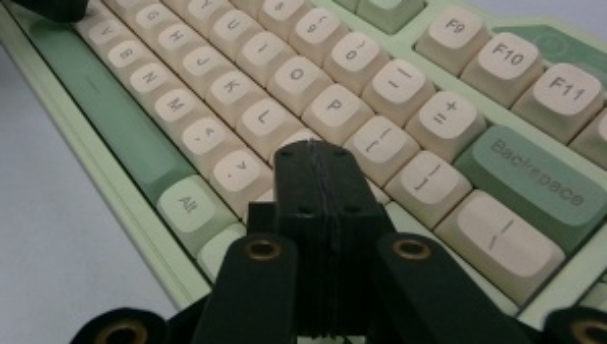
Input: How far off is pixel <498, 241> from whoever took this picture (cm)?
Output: approx. 11.8 centimeters
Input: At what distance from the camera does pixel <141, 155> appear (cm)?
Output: approx. 14.8 centimeters
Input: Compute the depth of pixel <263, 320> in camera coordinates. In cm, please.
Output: approx. 5.4 centimeters
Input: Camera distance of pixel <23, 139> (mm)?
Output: approx. 194 millimeters
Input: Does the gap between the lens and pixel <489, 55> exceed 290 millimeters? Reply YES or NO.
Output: NO
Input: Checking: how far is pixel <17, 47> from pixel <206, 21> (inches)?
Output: approx. 3.7 inches
